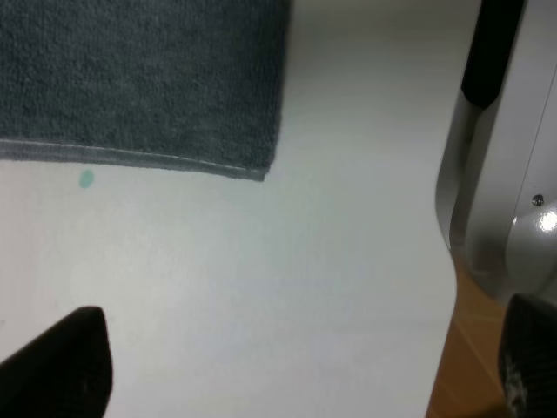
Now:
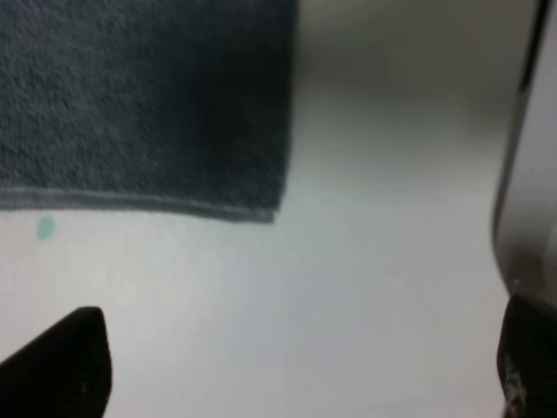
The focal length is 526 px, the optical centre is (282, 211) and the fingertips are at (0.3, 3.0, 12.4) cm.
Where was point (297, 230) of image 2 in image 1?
[285, 189]
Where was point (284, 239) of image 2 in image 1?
[274, 197]
